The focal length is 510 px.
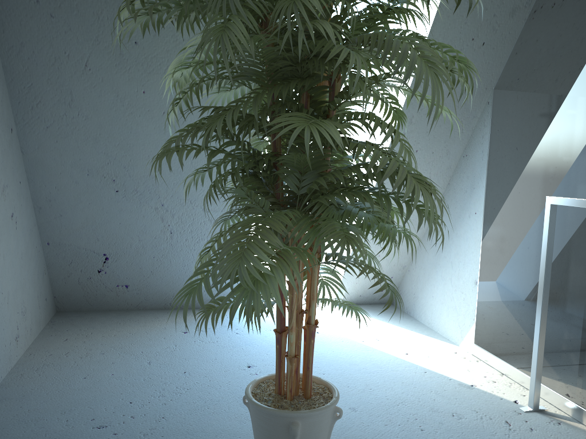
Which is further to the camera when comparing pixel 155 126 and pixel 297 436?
pixel 155 126

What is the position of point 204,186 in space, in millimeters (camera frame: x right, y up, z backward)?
(-463, 174, -2643)

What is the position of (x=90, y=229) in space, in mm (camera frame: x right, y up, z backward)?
(-1087, -54, -2718)

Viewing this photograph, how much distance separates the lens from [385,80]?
52.6 inches

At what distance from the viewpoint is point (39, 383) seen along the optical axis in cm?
211

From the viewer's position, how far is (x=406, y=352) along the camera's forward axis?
2.64 m

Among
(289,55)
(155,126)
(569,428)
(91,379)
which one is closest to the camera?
(289,55)

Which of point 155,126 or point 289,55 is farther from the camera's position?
point 155,126

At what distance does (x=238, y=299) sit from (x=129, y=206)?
180cm

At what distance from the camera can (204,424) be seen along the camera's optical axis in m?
1.83

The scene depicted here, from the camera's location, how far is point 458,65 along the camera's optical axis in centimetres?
148

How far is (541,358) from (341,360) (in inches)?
35.4

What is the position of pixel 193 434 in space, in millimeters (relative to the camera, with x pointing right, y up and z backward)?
(-343, -745, -1754)

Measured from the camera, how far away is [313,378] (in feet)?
5.38

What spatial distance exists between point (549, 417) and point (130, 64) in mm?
2218

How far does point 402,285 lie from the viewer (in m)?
3.47

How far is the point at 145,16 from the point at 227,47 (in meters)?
0.37

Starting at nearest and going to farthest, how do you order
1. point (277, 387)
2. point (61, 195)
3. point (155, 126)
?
point (277, 387) → point (155, 126) → point (61, 195)

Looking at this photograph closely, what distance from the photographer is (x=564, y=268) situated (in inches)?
80.6

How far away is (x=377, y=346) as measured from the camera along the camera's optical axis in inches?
107

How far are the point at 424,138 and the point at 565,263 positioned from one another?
96cm

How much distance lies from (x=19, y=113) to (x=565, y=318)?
8.03 ft

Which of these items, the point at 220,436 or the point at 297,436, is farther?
the point at 220,436
